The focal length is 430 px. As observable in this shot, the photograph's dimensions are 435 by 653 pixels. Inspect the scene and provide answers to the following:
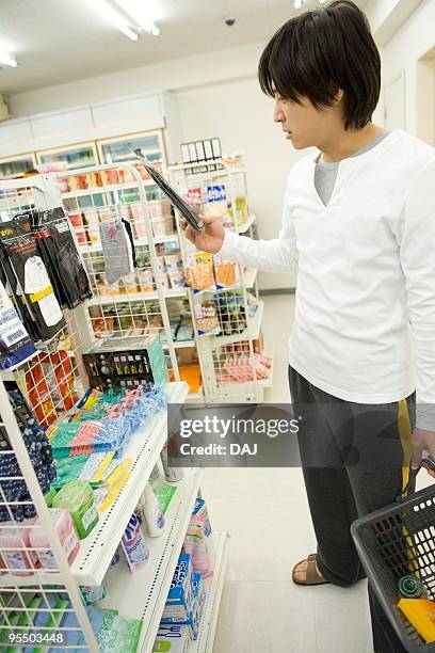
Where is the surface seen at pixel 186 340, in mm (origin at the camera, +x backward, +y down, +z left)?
(-3139, 105, 229)

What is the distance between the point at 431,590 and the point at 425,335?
2.33 ft

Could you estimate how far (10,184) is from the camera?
134 centimetres

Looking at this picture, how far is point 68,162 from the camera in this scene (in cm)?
565

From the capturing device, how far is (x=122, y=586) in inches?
52.9

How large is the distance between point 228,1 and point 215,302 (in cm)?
299

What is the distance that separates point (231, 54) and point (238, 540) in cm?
547

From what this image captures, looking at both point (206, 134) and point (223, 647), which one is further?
point (206, 134)

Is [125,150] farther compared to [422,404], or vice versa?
[125,150]

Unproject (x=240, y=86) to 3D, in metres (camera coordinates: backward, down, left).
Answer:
(-5.49, -3.05, -0.29)

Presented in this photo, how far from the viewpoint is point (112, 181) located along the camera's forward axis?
3951mm

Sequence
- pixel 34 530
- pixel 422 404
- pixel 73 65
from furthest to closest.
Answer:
pixel 73 65 > pixel 422 404 > pixel 34 530

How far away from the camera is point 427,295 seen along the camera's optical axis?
3.30ft

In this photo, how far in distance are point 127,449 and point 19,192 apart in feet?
3.09

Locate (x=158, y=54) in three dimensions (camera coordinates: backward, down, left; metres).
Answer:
(-5.22, -3.29, 0.72)

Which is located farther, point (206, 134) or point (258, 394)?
point (206, 134)

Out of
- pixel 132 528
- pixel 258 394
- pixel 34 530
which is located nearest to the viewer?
pixel 34 530

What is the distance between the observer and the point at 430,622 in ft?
3.31

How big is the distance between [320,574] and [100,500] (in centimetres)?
120

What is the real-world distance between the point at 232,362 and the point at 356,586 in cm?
174

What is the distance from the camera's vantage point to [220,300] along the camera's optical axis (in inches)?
122

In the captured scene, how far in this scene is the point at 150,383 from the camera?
152 cm

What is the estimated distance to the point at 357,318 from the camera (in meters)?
1.13
